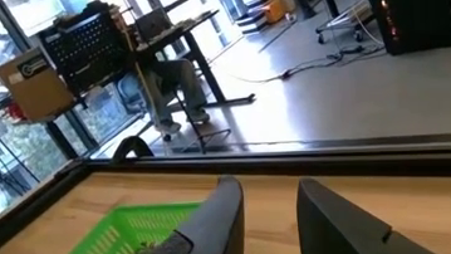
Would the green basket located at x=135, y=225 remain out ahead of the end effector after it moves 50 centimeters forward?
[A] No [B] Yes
[A]
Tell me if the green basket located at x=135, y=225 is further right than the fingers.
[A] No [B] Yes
[A]
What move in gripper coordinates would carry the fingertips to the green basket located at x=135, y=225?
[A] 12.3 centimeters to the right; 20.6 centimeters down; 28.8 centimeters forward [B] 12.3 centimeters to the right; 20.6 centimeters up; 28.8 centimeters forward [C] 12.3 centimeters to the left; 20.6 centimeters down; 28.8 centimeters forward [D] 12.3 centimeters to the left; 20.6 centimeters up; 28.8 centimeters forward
[C]
